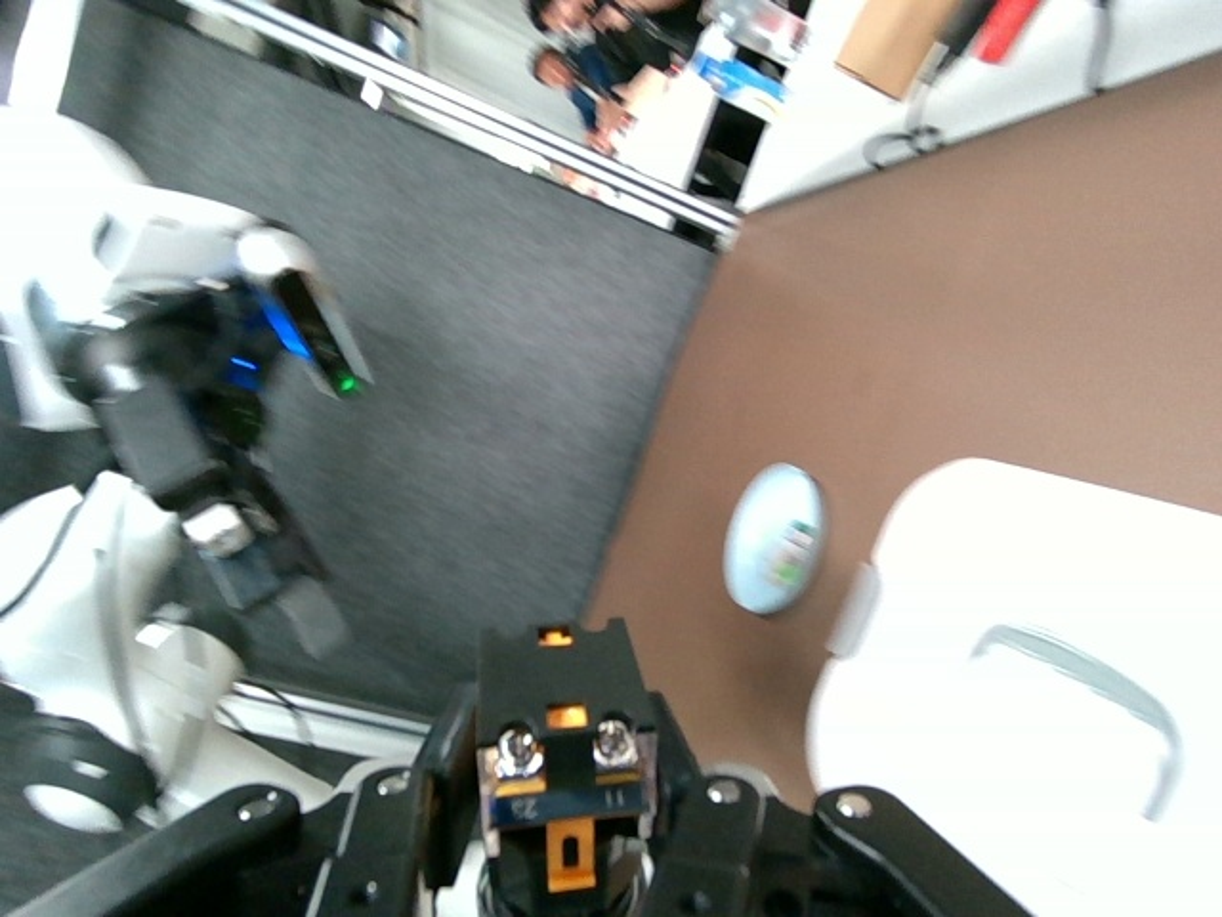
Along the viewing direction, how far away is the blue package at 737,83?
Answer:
~52.9 inches
